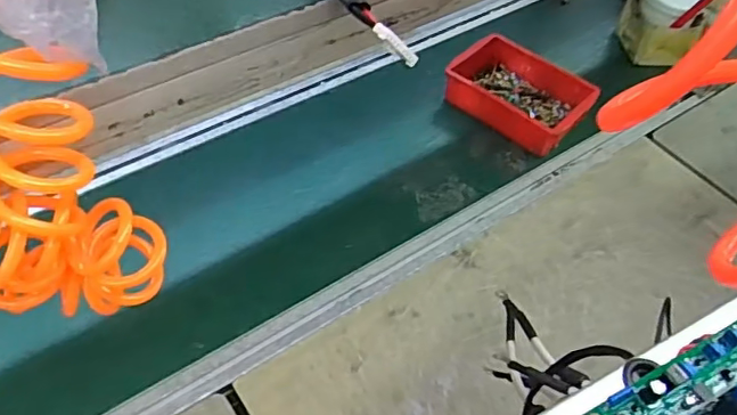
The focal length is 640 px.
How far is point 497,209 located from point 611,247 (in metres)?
0.15

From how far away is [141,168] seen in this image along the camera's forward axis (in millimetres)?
872

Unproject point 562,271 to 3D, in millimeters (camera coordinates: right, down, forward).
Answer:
(244, 81, 806)

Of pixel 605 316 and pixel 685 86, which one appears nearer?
pixel 685 86

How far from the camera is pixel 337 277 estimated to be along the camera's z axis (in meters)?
0.77

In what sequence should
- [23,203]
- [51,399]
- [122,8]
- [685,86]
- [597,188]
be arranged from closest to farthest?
[685,86] < [23,203] < [122,8] < [51,399] < [597,188]

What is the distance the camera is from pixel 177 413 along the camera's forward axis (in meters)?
0.67

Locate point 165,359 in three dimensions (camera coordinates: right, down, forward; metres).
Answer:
(-0.228, 0.171, 0.714)

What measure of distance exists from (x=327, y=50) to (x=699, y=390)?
339mm

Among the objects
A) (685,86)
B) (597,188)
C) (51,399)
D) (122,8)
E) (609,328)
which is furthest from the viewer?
(597,188)

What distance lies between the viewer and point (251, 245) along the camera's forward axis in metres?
0.80

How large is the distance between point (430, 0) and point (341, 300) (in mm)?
375

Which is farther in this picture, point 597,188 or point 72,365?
point 597,188

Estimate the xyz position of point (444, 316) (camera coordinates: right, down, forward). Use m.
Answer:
(0.090, 0.129, 0.756)

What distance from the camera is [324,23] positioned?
0.47 m

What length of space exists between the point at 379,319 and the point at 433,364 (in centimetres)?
8.1

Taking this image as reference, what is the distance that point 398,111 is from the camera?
942 millimetres

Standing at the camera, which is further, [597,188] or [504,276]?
[597,188]

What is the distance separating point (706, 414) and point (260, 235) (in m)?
0.57

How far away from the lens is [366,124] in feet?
3.01

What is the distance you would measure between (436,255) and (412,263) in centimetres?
3.5

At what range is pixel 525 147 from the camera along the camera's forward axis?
0.93m

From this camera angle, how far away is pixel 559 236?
0.84m
